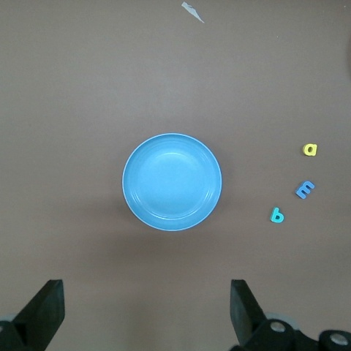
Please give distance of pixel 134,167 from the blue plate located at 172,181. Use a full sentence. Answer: The direct distance between pixel 134,167 and the blue plate located at 172,181 works out to 8.3 centimeters.
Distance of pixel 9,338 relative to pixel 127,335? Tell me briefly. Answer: The Euclidean distance from pixel 127,335 to pixel 9,338 measures 61.7 centimeters.
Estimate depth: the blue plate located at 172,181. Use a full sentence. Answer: The distance between the lens and the blue plate located at 172,181 is 58.2 centimeters.
